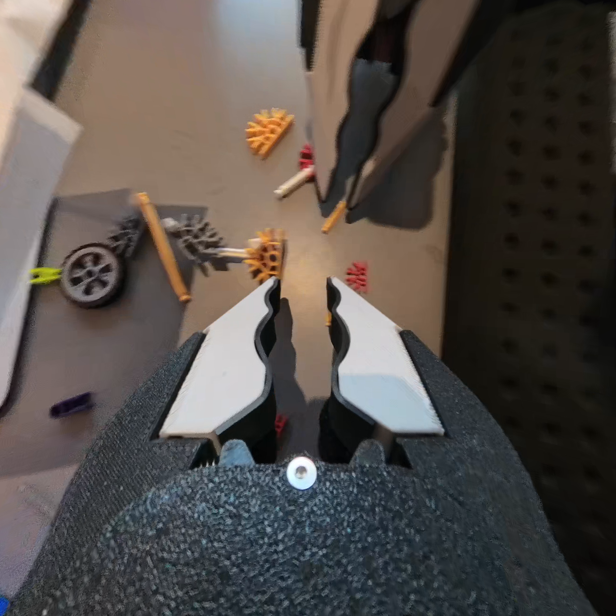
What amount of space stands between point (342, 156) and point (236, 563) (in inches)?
8.57

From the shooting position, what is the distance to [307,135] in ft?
0.640

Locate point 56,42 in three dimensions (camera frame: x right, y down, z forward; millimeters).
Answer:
(-205, -217, 211)

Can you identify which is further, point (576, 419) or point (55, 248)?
point (55, 248)

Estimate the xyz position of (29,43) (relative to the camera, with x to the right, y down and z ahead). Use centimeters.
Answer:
(-8.7, -8.3, 8.1)

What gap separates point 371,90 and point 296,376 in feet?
0.727

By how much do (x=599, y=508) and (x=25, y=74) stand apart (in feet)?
1.009

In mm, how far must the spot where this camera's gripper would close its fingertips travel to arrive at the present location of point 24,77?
126

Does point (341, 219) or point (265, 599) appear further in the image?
point (341, 219)

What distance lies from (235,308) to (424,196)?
160 millimetres

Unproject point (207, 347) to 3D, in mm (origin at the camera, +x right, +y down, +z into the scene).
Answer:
(-34, 13, 87)

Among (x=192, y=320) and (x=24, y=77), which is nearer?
(x=24, y=77)

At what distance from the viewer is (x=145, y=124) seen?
0.199 metres

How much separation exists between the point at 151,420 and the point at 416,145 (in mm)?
229

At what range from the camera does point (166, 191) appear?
19.2 centimetres

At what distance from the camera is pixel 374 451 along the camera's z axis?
5.8cm

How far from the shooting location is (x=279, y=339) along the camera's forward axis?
17.5cm

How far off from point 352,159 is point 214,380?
18.5 cm

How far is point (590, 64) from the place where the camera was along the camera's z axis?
0.175m

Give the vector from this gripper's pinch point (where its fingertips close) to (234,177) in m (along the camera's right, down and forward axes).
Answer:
(-0.055, -0.082, 0.040)

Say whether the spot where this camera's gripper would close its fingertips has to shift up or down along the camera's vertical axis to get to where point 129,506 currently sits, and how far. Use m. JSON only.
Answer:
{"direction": "down", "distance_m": 0.054}

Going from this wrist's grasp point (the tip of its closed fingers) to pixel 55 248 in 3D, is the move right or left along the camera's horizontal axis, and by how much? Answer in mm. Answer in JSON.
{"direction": "left", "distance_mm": 183}

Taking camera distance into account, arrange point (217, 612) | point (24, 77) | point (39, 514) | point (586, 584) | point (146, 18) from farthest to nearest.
point (146, 18) → point (39, 514) → point (586, 584) → point (24, 77) → point (217, 612)

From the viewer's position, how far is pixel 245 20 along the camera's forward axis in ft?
0.688

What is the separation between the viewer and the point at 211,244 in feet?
0.554

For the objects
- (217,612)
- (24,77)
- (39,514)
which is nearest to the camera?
(217,612)

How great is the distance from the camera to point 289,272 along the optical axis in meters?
0.182
